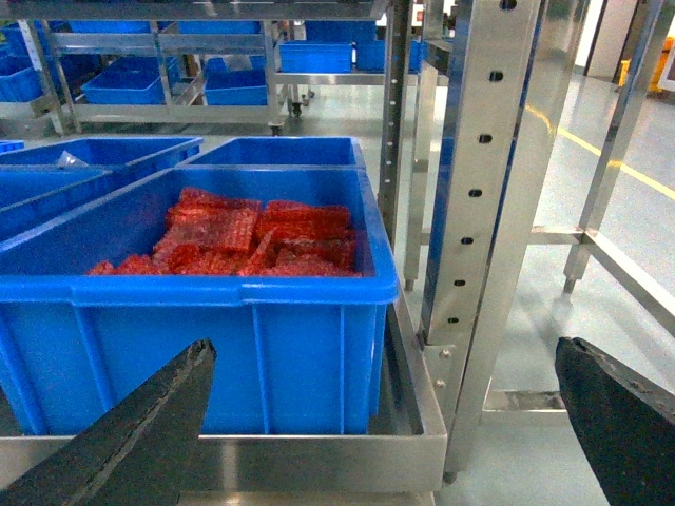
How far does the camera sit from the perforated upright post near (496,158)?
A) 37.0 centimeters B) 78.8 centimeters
A
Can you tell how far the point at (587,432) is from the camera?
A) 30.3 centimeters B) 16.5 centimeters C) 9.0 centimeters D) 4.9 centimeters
C
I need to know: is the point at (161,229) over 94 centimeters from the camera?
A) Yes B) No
B
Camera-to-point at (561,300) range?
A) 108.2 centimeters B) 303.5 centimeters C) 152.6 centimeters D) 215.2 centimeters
A
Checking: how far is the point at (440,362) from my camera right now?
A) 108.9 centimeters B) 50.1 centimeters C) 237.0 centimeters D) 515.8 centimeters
B
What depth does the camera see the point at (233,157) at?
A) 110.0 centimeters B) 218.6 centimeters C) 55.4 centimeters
A
